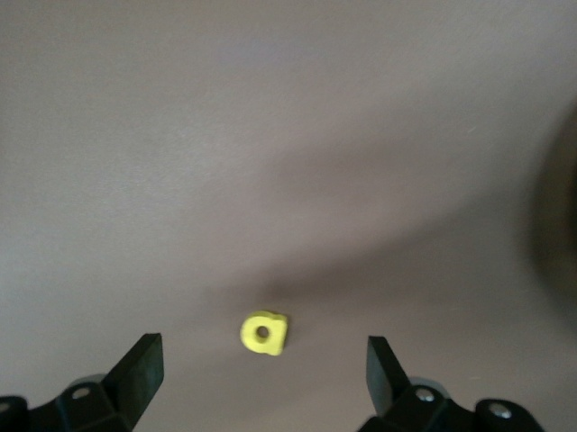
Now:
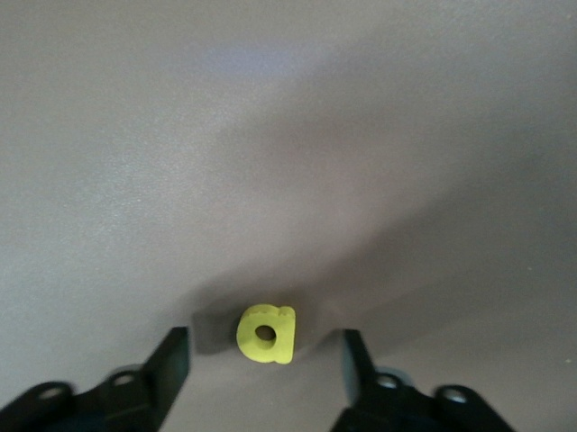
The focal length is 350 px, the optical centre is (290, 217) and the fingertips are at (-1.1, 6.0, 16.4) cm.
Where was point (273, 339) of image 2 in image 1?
[268, 336]
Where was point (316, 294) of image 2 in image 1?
[310, 298]
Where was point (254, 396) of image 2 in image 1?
[248, 377]
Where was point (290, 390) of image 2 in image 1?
[276, 375]
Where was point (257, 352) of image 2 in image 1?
[254, 345]
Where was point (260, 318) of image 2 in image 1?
[260, 320]
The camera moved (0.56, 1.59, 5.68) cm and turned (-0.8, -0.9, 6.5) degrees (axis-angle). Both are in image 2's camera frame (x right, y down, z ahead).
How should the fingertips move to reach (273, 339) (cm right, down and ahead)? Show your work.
Match in image 1: (268, 336)
Lens distortion: small
Without the rotation = (268, 336) rotated by (0.8, 0.9, -6.5) degrees = (287, 332)
Disparity in x = 287 - 273 = 14 px
Pixels from centre = 287 - 290 = -3 px
Depth = (focal length * move right - pixels from centre * move ahead) / disparity = (350 * 0.56 - (-3) * 5.68) / 14 = (196 - (-17.04)) / 14 = 213.04 / 14 = 15.2 cm
Right of the camera = (x - centre x) * depth / focal length = (273 - 290) * 15.2 / 350 = -0.7 cm
Down from the camera = (y - centre y) * depth / focal length = (339 - 217) * 15.2 / 350 = 5.3 cm
From the fingertips = (right, down, depth) - fingertips = (-0.7, 5.3, 15.2) - (-1.1, 6.0, 16.4) = (0.4, -0.7, -1.2) cm
Between the fingers? yes
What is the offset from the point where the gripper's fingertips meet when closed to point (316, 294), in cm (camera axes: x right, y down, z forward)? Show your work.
Match in image 1: (310, 298)
Lens distortion: small
Without the rotation = (310, 298) rotated by (0.8, 0.9, -6.5) degrees = (324, 290)
Disparity in x = 324 - 316 = 8 px, too small to triangulate
Depth ≈ 15.2 cm
Right of the camera = (x - centre x) * depth / focal length = (316 - 290) * 15.2 / 350 = 1.1 cm
Down from the camera = (y - centre y) * depth / focal length = (294 - 217) * 15.2 / 350 = 3.3 cm
From the fingertips = (right, down, depth) - fingertips = (1.1, 3.3, 15.2) - (-1.1, 6.0, 16.4) = (2.2, -2.7, -1.2) cm
Between the fingers? no
